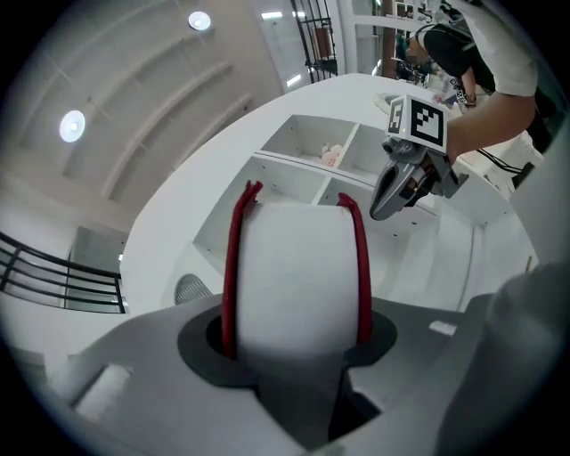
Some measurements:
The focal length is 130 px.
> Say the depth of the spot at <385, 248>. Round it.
45cm
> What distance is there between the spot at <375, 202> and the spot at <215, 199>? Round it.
47cm
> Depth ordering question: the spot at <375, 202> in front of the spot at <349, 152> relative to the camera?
yes
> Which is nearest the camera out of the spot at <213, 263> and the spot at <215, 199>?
the spot at <213, 263>
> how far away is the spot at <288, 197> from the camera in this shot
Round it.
64cm
